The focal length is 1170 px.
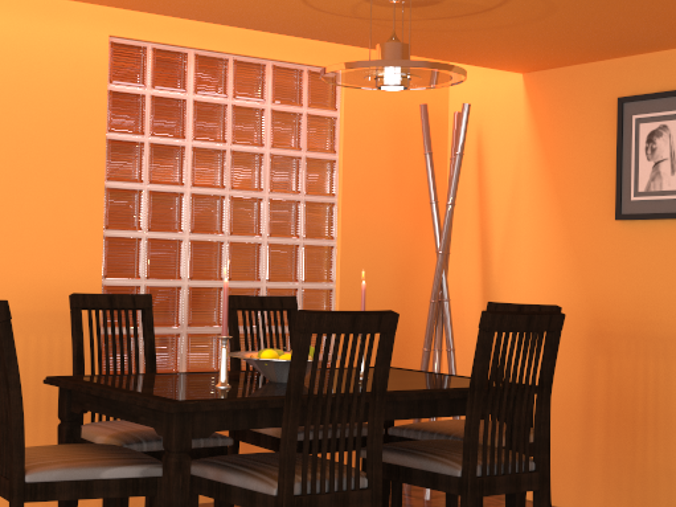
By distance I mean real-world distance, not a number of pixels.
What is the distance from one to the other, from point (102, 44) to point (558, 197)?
187cm

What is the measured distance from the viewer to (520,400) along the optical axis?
3426 millimetres

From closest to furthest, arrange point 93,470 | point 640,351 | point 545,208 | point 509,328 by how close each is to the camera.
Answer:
point 93,470 → point 509,328 → point 640,351 → point 545,208

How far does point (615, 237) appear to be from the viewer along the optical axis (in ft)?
14.7

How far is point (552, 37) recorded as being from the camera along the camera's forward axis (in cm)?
413

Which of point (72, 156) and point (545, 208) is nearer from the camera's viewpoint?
point (72, 156)

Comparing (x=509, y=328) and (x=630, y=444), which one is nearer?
(x=509, y=328)

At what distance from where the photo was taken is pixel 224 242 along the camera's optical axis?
448 cm

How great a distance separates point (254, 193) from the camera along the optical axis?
4.58 meters

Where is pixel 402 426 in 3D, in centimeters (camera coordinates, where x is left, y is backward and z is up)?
(-20, -375, -55)

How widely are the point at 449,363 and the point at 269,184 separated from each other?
1020 millimetres

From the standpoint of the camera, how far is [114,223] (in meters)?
4.19

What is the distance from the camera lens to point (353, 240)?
487 centimetres

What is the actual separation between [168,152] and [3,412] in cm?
175

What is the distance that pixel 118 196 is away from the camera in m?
4.20

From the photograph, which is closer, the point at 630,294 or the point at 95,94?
the point at 95,94

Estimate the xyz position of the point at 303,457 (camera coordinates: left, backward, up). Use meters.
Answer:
(0.08, -2.70, -0.47)

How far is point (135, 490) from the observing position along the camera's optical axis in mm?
2832

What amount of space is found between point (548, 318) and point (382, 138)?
201 centimetres

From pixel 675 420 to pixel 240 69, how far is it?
2047mm

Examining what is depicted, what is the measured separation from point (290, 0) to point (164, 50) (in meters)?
0.88

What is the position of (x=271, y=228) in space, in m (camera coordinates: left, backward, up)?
(0.26, -4.63, 0.10)

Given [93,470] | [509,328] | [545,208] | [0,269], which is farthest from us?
[545,208]
